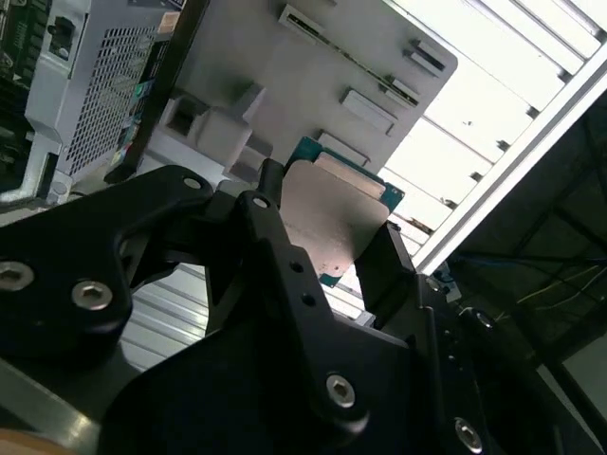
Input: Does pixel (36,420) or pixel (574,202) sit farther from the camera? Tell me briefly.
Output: Pixel (574,202), by depth.
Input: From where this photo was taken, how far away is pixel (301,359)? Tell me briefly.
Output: Around 6.3 cm.
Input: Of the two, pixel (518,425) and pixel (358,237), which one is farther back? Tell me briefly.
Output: Pixel (358,237), it's more distant.
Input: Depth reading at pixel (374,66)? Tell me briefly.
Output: The depth is 34.2 cm.
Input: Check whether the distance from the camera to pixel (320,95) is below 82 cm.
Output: Yes.
